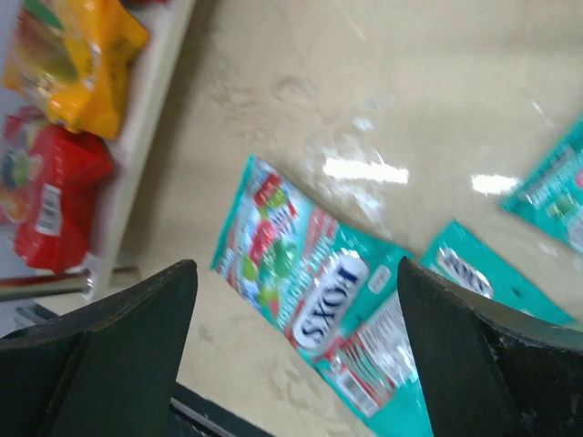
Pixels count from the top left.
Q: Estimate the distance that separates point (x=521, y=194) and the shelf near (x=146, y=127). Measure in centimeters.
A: 34.7 cm
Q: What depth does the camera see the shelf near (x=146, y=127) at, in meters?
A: 0.374 m
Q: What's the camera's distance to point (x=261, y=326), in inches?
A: 14.3 in
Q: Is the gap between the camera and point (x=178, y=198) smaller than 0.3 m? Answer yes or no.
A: No
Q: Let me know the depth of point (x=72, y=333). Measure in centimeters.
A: 7.3 cm
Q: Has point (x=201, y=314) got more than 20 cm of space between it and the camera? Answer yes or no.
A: Yes
